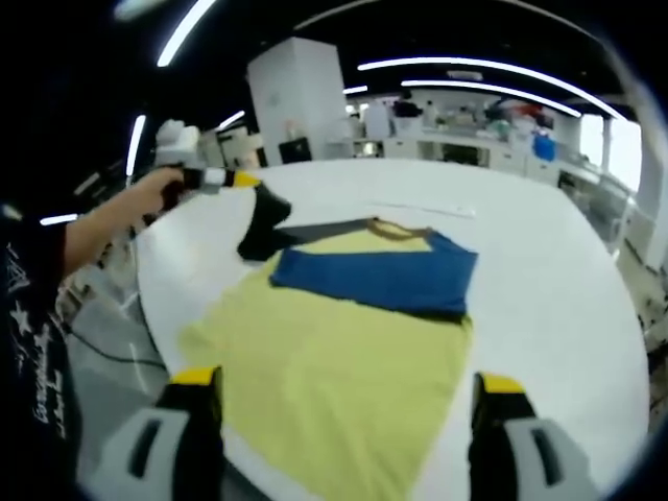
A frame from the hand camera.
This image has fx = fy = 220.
Input: What distance separates the blue sleeve seen at <376, 278> from point <206, 286>? In centimeters, please.
Output: 32.7
Input: Where along the depth axis is the blue sleeve seen at <376, 278>, counting from the camera? In centimeters, please.
Output: 31.2
Input: Point <495, 314> — depth? In centimeters, please.
Output: 22.5
